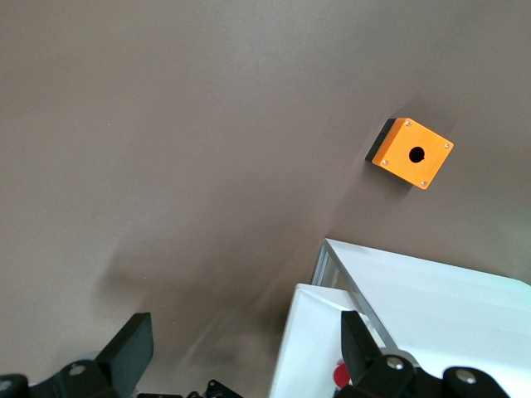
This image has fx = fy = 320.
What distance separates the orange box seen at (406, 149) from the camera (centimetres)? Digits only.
43
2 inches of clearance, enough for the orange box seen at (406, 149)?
No
